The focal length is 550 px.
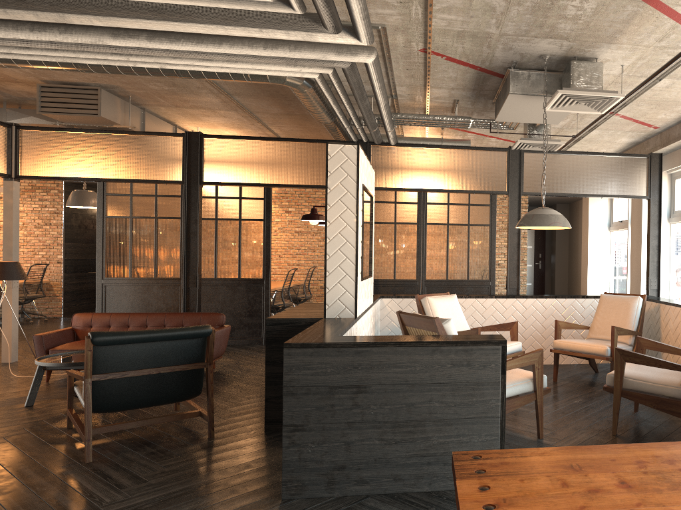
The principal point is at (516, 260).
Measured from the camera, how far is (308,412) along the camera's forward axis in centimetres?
291

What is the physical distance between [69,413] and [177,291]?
13.3ft

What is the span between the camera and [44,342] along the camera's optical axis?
5401 millimetres

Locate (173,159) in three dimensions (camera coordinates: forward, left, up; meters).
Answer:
(6.65, 4.12, 1.21)

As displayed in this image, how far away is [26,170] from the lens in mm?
6396

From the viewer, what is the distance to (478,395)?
120 inches

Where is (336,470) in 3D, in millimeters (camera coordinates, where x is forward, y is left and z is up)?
(2937, 951, -1116)

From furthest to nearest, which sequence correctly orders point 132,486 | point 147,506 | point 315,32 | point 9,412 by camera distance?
point 9,412, point 315,32, point 132,486, point 147,506

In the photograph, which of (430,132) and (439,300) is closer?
(439,300)

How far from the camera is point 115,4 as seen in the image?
3.26 m

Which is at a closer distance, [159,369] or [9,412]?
[159,369]

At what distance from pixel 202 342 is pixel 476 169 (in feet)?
13.7

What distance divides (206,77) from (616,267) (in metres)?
8.01

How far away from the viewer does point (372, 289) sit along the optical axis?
210 inches

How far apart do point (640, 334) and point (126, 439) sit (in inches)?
177

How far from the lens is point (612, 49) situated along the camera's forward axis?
4784 mm

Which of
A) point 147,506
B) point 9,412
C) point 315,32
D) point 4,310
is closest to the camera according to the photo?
point 147,506

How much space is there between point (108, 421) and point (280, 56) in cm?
304

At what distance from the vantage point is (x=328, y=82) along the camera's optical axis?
5.72 m

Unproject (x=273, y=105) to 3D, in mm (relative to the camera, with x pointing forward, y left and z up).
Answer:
(6753, 2964, 1891)

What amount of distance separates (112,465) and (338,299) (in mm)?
1643

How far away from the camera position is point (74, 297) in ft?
36.3

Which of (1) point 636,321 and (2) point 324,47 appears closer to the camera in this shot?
(2) point 324,47
